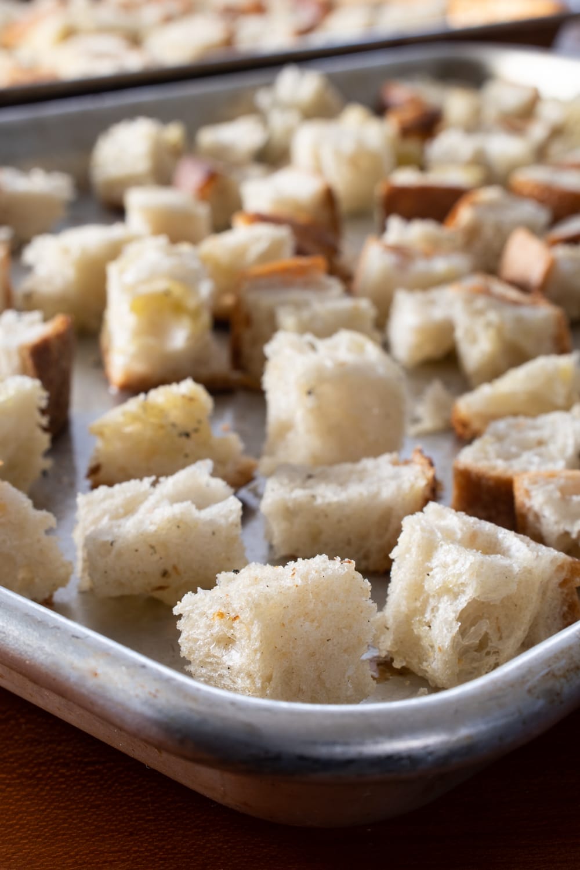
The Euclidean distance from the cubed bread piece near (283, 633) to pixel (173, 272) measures 11.3 cm.
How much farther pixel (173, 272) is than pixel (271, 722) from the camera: 12.1 cm.
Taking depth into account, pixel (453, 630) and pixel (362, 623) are 1.4 cm apart.
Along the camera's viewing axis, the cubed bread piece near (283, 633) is 22.8 cm out.
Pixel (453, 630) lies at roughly 23.7 cm from the camera.
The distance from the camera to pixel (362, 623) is 23.2 cm.
